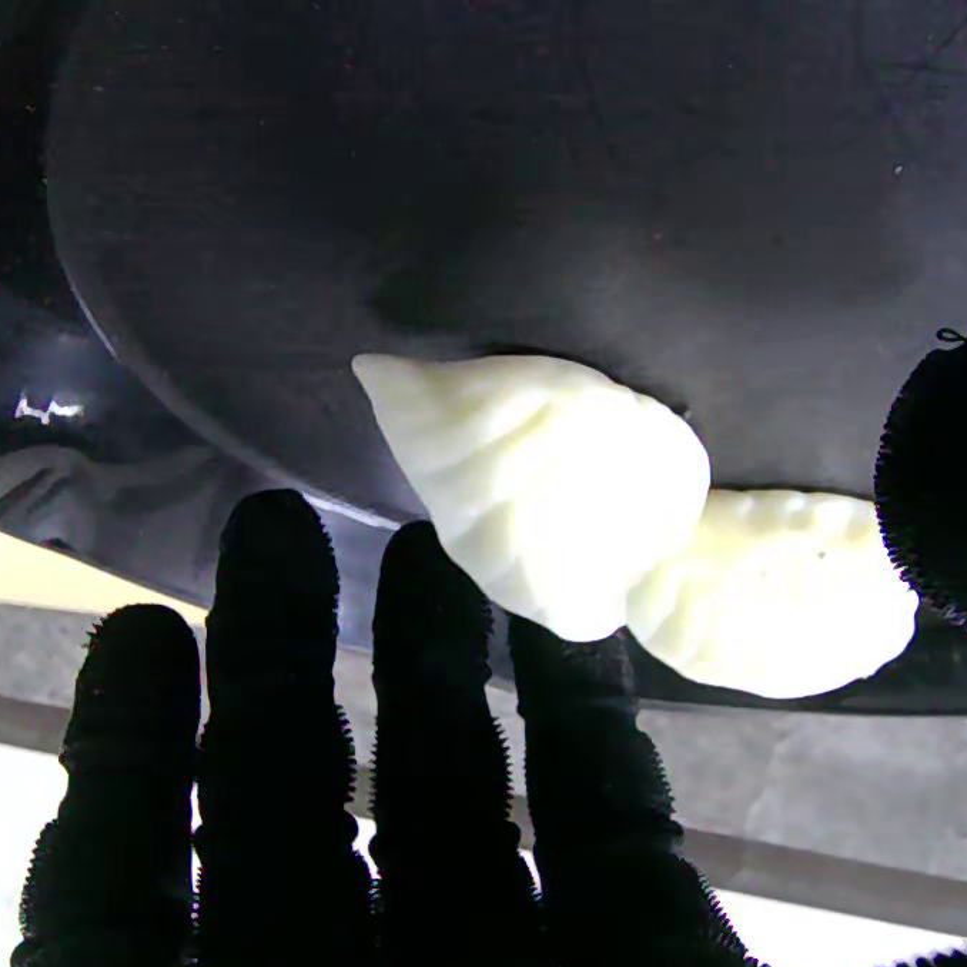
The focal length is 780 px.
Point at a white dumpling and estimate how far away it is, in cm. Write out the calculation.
Location: (772, 611)
Edge pixels: (764, 694), (784, 491)
Size in the image = √((784 − 764)² + (694 − 491)²) = 204 px
Real size ≈ 3.9 cm
Depth = focal length × real size ÷ size in the image = 780 × 3.9 ÷ 204 = 14.9 cm
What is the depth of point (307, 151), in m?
0.088
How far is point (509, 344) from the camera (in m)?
0.116
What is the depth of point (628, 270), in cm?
10.1
